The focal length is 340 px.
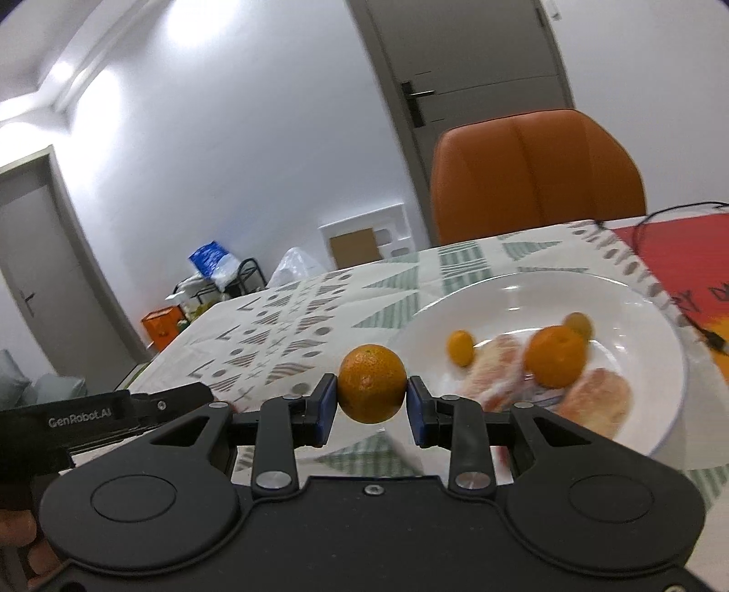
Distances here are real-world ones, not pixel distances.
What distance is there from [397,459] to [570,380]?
12.0cm

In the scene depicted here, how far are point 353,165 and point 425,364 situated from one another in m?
1.526

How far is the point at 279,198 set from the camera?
173.8 cm

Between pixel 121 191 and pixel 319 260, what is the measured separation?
5.305 feet

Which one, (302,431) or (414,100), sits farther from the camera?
(414,100)

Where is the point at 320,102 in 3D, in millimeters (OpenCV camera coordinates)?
(-266, -971, 1446)

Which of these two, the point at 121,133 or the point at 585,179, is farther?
the point at 121,133

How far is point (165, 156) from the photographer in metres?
1.693

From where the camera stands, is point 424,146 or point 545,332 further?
point 424,146

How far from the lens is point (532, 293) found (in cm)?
26.0

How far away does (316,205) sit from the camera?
1.724 metres

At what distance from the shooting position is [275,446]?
0.068m

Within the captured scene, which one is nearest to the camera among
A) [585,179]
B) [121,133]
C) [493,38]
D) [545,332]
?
[545,332]

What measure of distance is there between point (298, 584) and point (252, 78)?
1.929 m

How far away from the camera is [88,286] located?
2.027 meters

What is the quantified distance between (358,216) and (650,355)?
161.8 cm

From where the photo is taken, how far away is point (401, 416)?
196 millimetres

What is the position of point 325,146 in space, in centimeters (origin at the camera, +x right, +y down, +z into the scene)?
(-24.6, -76.9, 156.0)

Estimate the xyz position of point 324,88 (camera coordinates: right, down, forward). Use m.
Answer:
(-0.244, -1.029, 1.405)

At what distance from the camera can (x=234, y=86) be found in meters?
1.437

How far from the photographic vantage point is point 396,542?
0.042 metres

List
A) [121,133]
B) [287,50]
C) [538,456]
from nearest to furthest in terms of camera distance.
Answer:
[538,456]
[287,50]
[121,133]

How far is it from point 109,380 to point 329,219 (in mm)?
2205
